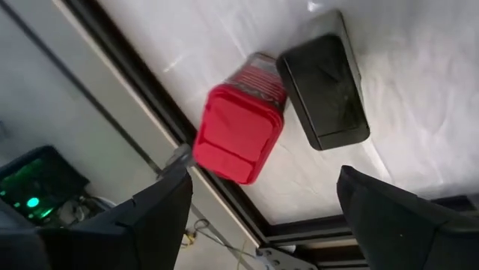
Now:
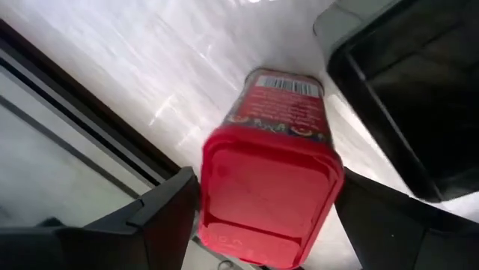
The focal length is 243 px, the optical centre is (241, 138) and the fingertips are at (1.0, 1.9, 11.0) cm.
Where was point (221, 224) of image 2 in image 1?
[209, 145]
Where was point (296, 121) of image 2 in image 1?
[266, 91]
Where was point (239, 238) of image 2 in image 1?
[217, 156]
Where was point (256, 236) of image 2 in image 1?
[227, 156]
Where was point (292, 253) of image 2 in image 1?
[247, 172]
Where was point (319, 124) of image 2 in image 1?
[280, 97]
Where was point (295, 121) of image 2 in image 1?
[265, 91]
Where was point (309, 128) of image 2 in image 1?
[272, 97]
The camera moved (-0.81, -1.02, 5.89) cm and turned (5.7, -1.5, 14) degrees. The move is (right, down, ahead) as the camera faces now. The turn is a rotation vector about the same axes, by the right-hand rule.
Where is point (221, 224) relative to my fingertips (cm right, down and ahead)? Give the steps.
In image 1: (209, 145)
Lens distortion: small
Without the rotation = (209, 145) rotated by (-5.7, 1.5, -14) degrees = (221, 176)
Disparity in y = 176 - 224 = -48 px
Pixels from centre = 176 - 138 = 38 px
Depth = (focal length * move down - pixels from centre * move ahead) / disparity = (243 * (-1.02) - 38 * 5.89) / (-48) = (-247.86 - 223.82) / (-48) = -471.68 / (-48) = 9.8 cm
Right of the camera = (x - centre x) * depth / focal length = (221 - 241) * 9.8 / 243 = -0.8 cm
Down from the camera = (y - centre y) * depth / focal length = (224 - 138) * 9.8 / 243 = 3.5 cm
Offset = (right, down, depth) - fingertips = (-0.8, 3.5, 9.8) - (1.0, 1.9, 11.0) = (-1.8, 1.6, -1.2) cm
Would the fingertips close on that exact spot? maybe
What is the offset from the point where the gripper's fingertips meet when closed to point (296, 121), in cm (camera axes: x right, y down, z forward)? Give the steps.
In image 1: (266, 91)
Lens distortion: small
Without the rotation = (266, 91) rotated by (-5.7, 1.5, -14) degrees = (263, 110)
Disparity in x = 263 - 296 = -33 px
Pixels from centre = 263 - 241 = 22 px
Depth = (focal length * move right - pixels from centre * move ahead) / disparity = (243 * (-0.81) - 22 * 5.89) / (-33) = (-196.83 - 129.58) / (-33) = -326.41 / (-33) = 9.9 cm
Right of the camera = (x - centre x) * depth / focal length = (296 - 241) * 9.9 / 243 = 2.2 cm
Down from the camera = (y - centre y) * depth / focal length = (121 - 138) * 9.9 / 243 = -0.7 cm
Offset = (right, down, depth) - fingertips = (2.2, -0.7, 9.9) - (1.0, 1.9, 11.0) = (1.2, -2.6, -1.1) cm
Would the fingertips close on that exact spot? no
